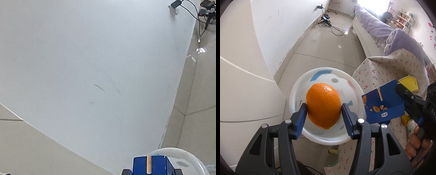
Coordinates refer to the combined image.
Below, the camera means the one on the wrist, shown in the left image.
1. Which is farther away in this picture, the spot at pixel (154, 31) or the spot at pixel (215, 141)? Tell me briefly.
It's the spot at pixel (154, 31).
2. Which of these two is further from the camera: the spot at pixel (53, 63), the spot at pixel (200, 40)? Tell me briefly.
It's the spot at pixel (200, 40).
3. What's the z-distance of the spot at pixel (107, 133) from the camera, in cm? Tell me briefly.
The camera is 55.1 cm from the spot at pixel (107, 133).
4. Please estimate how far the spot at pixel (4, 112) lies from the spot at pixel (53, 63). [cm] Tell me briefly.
Estimated: 25.3 cm.
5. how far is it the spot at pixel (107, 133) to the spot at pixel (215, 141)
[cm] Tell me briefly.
Best guess: 36.9 cm.
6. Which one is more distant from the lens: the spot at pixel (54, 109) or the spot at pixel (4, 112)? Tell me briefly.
The spot at pixel (54, 109), I'd say.
